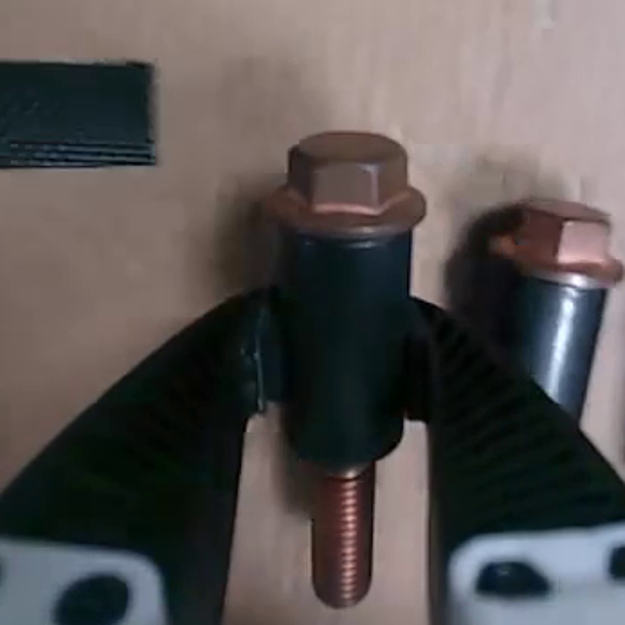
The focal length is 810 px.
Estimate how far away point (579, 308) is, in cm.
12.0
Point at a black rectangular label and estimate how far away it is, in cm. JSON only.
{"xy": [13, 112], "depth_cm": 13.6}
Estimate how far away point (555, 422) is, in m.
0.100
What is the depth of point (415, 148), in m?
0.134
